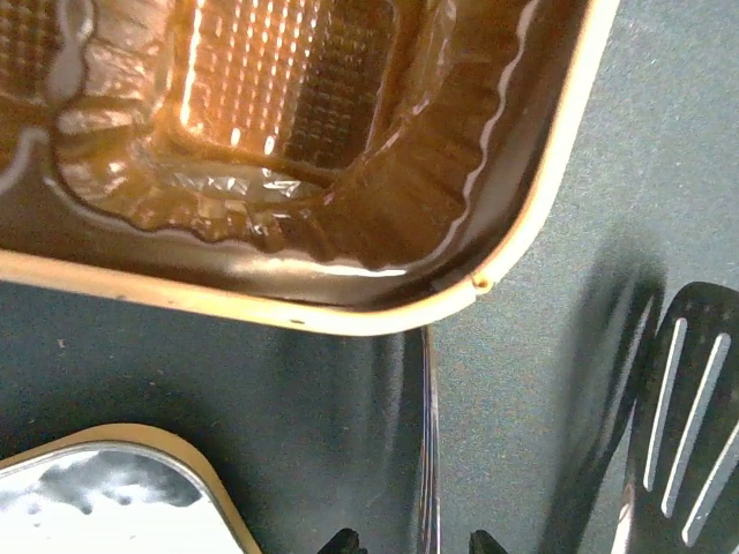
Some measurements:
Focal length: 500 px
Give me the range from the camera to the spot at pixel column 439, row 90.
roughly 7 centimeters
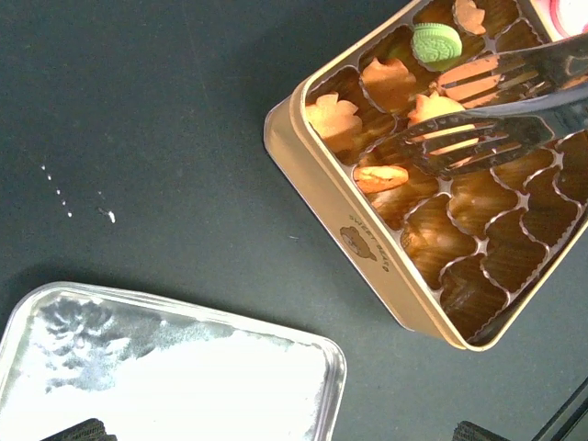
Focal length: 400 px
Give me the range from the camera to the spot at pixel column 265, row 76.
roughly 24 centimeters
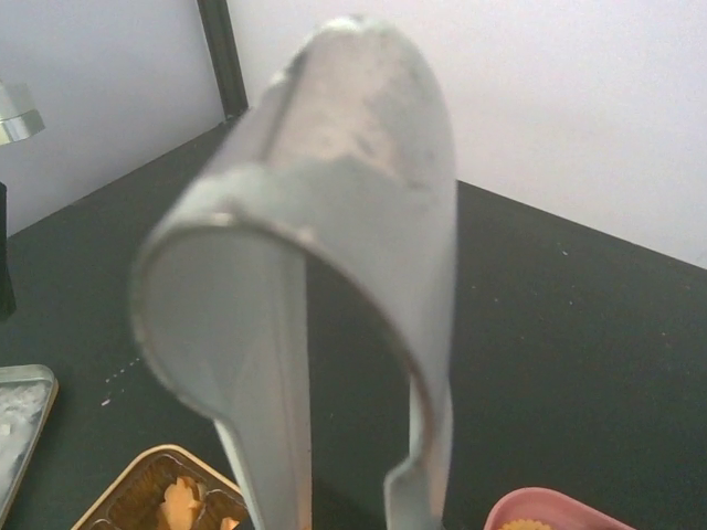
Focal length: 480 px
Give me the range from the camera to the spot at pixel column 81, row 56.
roughly 56 centimeters
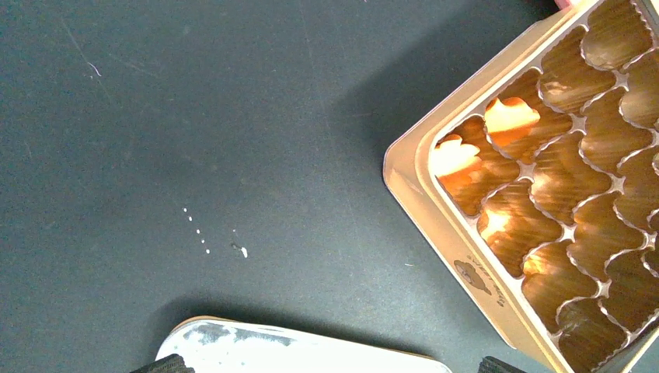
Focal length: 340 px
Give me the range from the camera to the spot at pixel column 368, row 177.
roughly 21 centimeters
